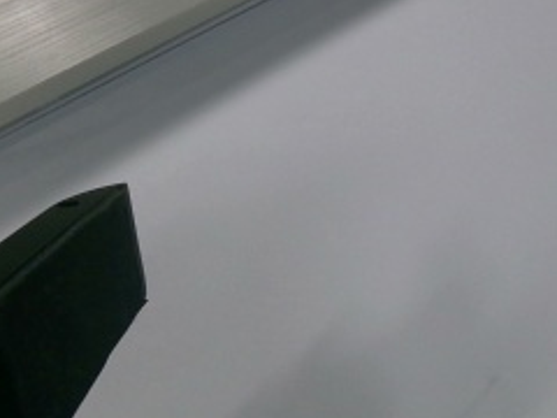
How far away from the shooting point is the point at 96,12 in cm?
23.4

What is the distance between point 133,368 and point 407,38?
18.0 cm

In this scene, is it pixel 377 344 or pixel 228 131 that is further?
pixel 228 131

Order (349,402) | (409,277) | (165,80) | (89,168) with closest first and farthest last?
(349,402), (409,277), (89,168), (165,80)

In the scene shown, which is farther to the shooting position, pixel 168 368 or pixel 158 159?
pixel 158 159

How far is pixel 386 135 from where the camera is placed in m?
0.20

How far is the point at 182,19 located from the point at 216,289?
13.1 centimetres

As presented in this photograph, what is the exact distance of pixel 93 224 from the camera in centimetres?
8.7

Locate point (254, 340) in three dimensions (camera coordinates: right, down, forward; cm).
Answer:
(-0.7, 3.9, 15.0)

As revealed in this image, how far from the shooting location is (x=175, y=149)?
0.657 ft

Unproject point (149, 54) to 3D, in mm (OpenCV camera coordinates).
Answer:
(-56, -68, 230)

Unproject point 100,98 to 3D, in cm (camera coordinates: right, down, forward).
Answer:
(-7.4, -4.6, 22.1)

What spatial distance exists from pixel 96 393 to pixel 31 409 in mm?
81

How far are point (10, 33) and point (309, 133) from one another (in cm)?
13.8

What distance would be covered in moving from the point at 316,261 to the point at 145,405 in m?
0.07

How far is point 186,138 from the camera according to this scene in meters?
0.20

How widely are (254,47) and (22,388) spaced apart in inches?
7.61

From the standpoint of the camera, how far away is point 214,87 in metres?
0.22

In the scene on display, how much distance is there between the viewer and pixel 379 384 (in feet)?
0.45

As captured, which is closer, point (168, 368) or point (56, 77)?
point (168, 368)

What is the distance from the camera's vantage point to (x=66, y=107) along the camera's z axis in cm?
22.0

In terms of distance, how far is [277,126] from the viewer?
0.665ft

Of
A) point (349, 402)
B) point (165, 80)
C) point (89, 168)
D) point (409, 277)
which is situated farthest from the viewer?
point (165, 80)
